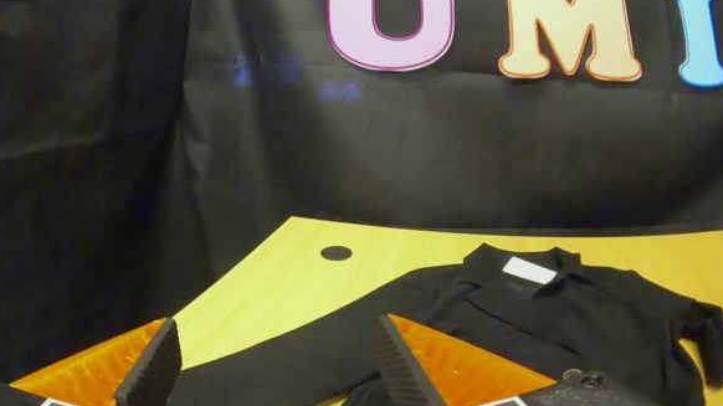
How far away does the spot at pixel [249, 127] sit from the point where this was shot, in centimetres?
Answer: Approx. 87.0 centimetres.
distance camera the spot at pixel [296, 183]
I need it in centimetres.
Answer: Approx. 88.7 centimetres.
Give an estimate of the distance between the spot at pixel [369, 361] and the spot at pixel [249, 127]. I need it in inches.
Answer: Approx. 26.8 inches.
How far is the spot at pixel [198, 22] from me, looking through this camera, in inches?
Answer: Approx. 30.7 inches.
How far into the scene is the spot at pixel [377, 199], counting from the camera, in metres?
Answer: Approx. 0.852 metres.
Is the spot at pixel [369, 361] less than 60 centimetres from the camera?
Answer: Yes.
